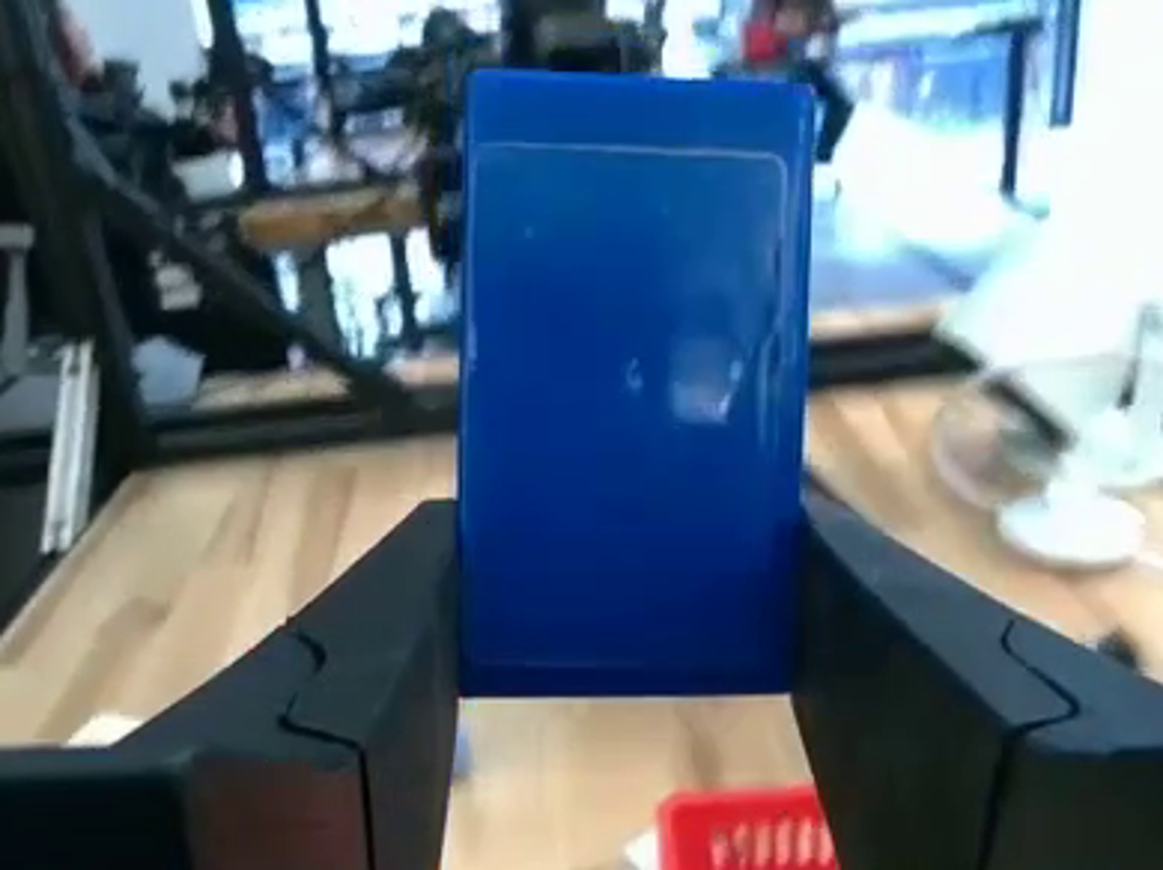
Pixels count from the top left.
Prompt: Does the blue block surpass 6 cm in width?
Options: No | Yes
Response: No

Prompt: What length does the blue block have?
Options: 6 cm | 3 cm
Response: 6 cm

